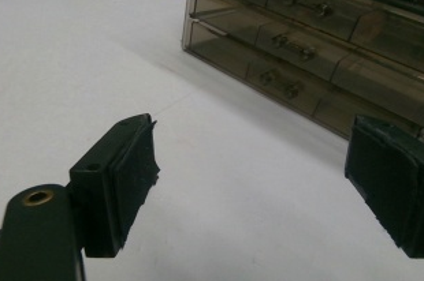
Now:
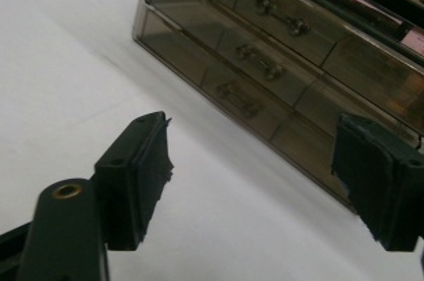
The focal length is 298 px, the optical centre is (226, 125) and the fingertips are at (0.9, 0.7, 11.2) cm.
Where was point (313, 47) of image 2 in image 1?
[340, 24]
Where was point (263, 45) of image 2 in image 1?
[296, 33]
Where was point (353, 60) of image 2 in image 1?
[378, 29]
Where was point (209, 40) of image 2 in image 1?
[249, 37]
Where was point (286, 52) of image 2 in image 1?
[317, 34]
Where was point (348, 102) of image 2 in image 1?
[382, 69]
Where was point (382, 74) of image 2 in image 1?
[407, 37]
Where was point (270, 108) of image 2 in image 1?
[310, 86]
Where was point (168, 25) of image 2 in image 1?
[212, 32]
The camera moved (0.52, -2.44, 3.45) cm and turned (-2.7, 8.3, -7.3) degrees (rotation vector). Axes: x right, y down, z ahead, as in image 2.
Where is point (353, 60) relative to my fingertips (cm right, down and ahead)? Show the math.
In image 1: (378, 29)
Lens distortion: small
With the camera's turn undone = (378, 29) rotated by (2.7, -8.3, 7.3) degrees = (340, 36)
Disparity in y = 36 − 60 = -24 px
Pixels from centre = 36 − 125 = -89 px
Depth = (focal length × move down − pixels from centre × move ahead) ÷ disparity = (298 × (-2.44) − (-89) × 3.45) ÷ (-24) = (-727.12 − (-307.05)) ÷ (-24) = -420.07 ÷ (-24) = 17.5 cm
Right of the camera = (x − centre x) × depth ÷ focal length = (353 − 226) × 17.5 ÷ 298 = 7.5 cm
Down from the camera = (y − centre y) × depth ÷ focal length = (60 − 125) × 17.5 ÷ 298 = -3.8 cm
From the fingertips = (right, down, depth) − fingertips = (7.5, -3.8, 17.5) − (0.9, 0.7, 11.2) = (6.6, -4.5, 6.3) cm
Between the fingers? no
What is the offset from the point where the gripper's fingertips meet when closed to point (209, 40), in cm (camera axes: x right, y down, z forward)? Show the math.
In image 1: (249, 37)
Lens distortion: small
With the camera's turn undone = (249, 37) rotated by (2.7, -8.3, 7.3) degrees = (218, 23)
Disparity in y = 23 − 40 = -17 px
Pixels from centre = 23 − 125 = -102 px
Depth = (focal length × move down − pixels from centre × move ahead) ÷ disparity = (298 × (-2.44) − (-102) × 3.45) ÷ (-17) = (-727.12 − (-351.9)) ÷ (-17) = -375.22 ÷ (-17) = 22.1 cm
Right of the camera = (x − centre x) × depth ÷ focal length = (209 − 226) × 22.1 ÷ 298 = -1.3 cm
Down from the camera = (y − centre y) × depth ÷ focal length = (40 − 125) × 22.1 ÷ 298 = -6.3 cm
From the fingertips = (right, down, depth) − fingertips = (-1.3, -6.3, 22.1) − (0.9, 0.7, 11.2) = (-2.2, -7.0, 10.9) cm
Between the fingers? no
